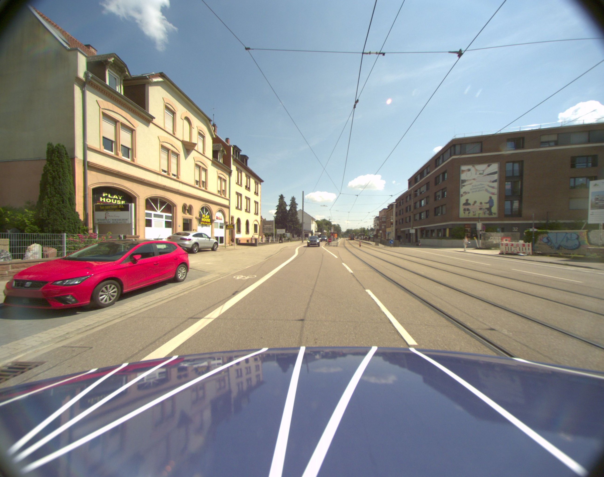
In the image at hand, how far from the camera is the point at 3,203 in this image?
10.9 metres

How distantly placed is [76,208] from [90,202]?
727mm

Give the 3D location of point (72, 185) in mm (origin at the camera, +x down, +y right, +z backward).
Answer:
(-2688, -11199, -10313)

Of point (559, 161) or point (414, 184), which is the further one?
point (414, 184)

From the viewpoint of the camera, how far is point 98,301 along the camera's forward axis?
15.0 feet

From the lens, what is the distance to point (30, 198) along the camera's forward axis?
421 inches

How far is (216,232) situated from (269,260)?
1116 cm

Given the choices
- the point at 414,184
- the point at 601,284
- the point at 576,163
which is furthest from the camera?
the point at 414,184

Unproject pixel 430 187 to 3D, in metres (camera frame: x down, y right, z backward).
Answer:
(-10.85, 25.82, -43.07)

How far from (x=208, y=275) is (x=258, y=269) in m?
2.56

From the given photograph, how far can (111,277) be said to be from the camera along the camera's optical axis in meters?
4.84

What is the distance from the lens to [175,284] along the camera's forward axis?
700 centimetres

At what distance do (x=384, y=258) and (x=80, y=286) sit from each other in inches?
580

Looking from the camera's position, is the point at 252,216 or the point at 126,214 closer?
the point at 126,214

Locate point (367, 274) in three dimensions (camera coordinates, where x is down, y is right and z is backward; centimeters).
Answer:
(141, 266, -876)

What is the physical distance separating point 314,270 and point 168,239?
35.6 ft

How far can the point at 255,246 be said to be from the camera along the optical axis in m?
27.7

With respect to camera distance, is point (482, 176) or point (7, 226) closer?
point (7, 226)

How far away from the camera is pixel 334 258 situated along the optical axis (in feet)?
48.3

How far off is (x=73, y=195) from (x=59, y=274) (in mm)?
8566

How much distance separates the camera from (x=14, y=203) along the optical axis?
10.8 metres

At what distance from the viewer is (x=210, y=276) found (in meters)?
8.96

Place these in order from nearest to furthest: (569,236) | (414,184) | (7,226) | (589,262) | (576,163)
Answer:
1. (7,226)
2. (589,262)
3. (569,236)
4. (576,163)
5. (414,184)
